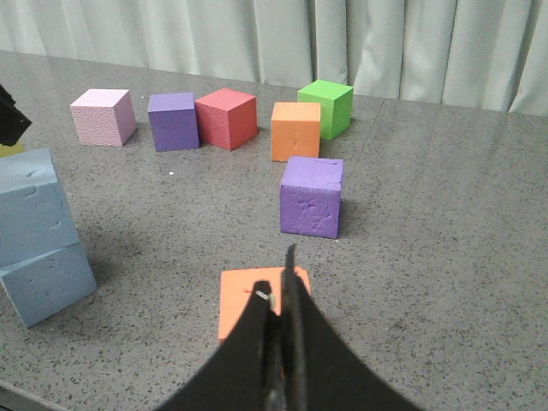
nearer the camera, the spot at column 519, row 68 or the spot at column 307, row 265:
the spot at column 307, row 265
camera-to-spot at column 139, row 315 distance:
35.4 cm
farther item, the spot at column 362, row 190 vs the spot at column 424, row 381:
the spot at column 362, row 190
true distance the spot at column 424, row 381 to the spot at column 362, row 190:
24.4 cm
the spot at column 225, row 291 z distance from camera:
29.4 cm
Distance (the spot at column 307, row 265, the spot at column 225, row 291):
12.5 cm
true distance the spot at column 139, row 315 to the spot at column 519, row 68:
64.8 cm
